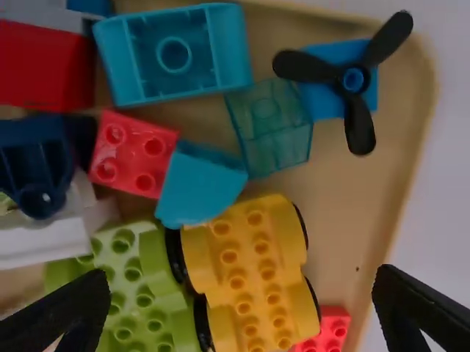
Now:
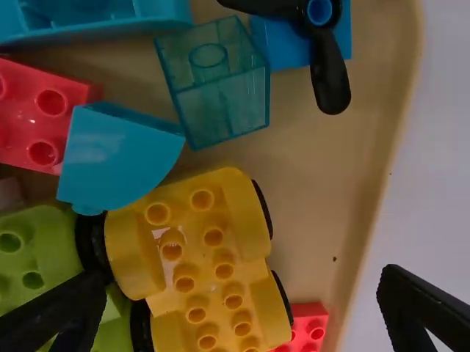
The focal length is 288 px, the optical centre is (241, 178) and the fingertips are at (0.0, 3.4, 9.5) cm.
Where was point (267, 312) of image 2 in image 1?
[299, 310]
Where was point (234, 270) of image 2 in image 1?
[275, 275]
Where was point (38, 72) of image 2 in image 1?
[147, 125]
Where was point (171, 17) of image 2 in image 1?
[241, 85]
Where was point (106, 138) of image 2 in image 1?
[193, 175]
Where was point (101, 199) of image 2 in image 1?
[185, 217]
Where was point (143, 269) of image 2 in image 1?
[208, 270]
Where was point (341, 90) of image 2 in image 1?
[368, 140]
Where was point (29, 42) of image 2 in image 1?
[143, 104]
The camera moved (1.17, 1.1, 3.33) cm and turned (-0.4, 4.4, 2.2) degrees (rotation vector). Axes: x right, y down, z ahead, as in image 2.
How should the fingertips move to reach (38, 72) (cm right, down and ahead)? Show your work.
In image 1: (147, 125)
Lens distortion: small
With the camera's turn undone = (147, 125) rotated by (0.4, -4.4, -2.2) degrees = (120, 126)
Shift in x = 120 − 38 = 82 px
Pixels from centre = 120 − 241 = -121 px
Depth = (focal length × move right − pixels from centre × move ahead) ÷ shift = (288 × 1.17 − (-121) × 3.33) ÷ 82 = (336.96 − (-402.93)) ÷ 82 = 739.89 ÷ 82 = 9.0 cm
Right of the camera = (x − centre x) × depth ÷ focal length = (38 − 241) × 9.0 ÷ 288 = -6.3 cm
Down from the camera = (y − centre y) × depth ÷ focal length = (72 − 178) × 9.0 ÷ 288 = -3.3 cm
From the fingertips = (right, down, depth) − fingertips = (-6.3, -3.3, 9.0) − (0.0, 3.4, 9.5) = (-6.3, -6.7, -0.5) cm
Between the fingers? no
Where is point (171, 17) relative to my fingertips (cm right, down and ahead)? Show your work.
In image 1: (241, 85)
Lens distortion: small
With the camera's turn undone = (241, 85) rotated by (0.4, -4.4, -2.2) degrees = (215, 83)
Shift in y = 83 − 17 = 66 px
Pixels from centre = 83 − 178 = -95 px
Depth = (focal length × move down − pixels from centre × move ahead) ÷ shift = (288 × 1.1 − (-95) × 3.33) ÷ 66 = (316.8 − (-316.35)) ÷ 66 = 633.15 ÷ 66 = 9.6 cm
Right of the camera = (x − centre x) × depth ÷ focal length = (171 − 241) × 9.6 ÷ 288 = -2.3 cm
Down from the camera = (y − centre y) × depth ÷ focal length = (17 − 178) × 9.6 ÷ 288 = -5.4 cm
From the fingertips = (right, down, depth) − fingertips = (-2.3, -5.4, 9.6) − (0.0, 3.4, 9.5) = (-2.3, -8.8, 0.1) cm
Between the fingers? no
